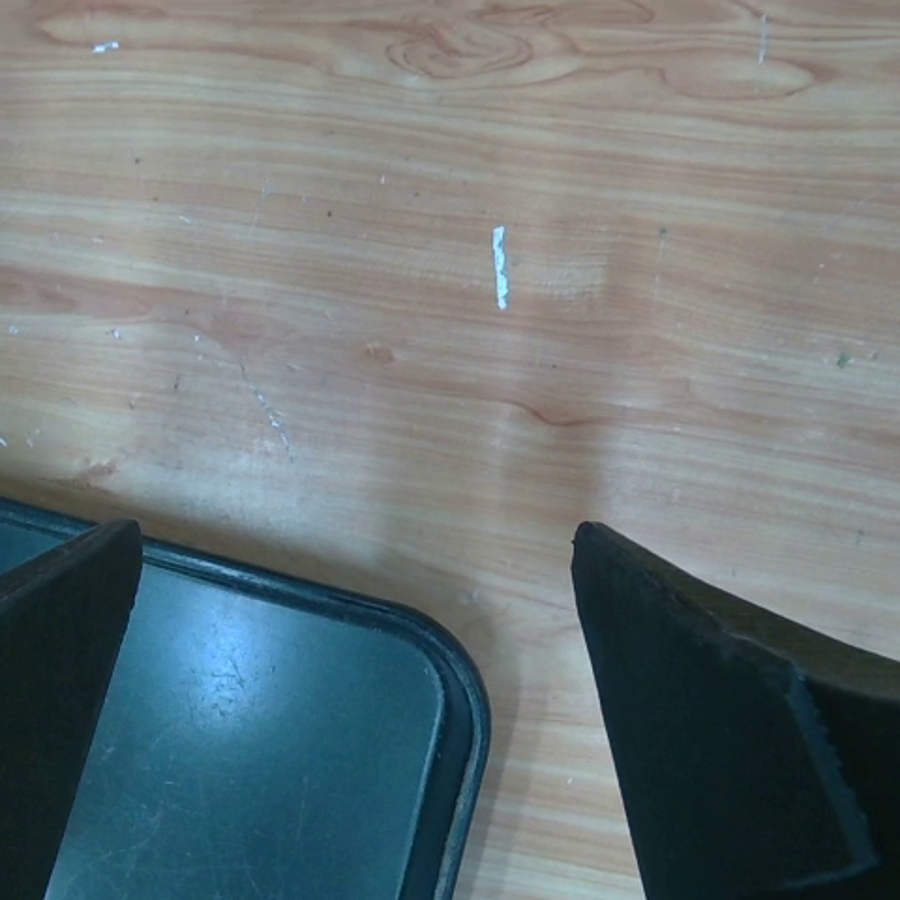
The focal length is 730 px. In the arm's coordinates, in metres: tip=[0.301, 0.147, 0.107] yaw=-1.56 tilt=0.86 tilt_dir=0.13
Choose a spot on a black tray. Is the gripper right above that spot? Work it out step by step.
Black tray: pixel (291, 739)
Going straight down, the gripper lands at: (403, 501)
Error right in the image ≈ -0.039 m
Error up in the image ≈ -0.083 m
Image right, in the arm's axes = (cos(yaw), sin(yaw)) = (cos(-1.56), sin(-1.56)) = (0.011, -1.000)
Image up, in the arm's axes = (-sin(yaw), cos(yaw)) = (1.000, 0.011)
Move = error right · image right + error up · image up = -0.039 · (0.011, -1.000) + (-0.083) · (1.000, 0.011) = (-0.083, 0.038) m
Goal = tip + move = (0.301, 0.147) + (-0.083, 0.038) = (0.218, 0.185) m
Distance to move = √((-0.083)² + 0.038²) = 0.091 m
Lined up (within 0.02 m)? 0.091 ≥ 0.02, so no
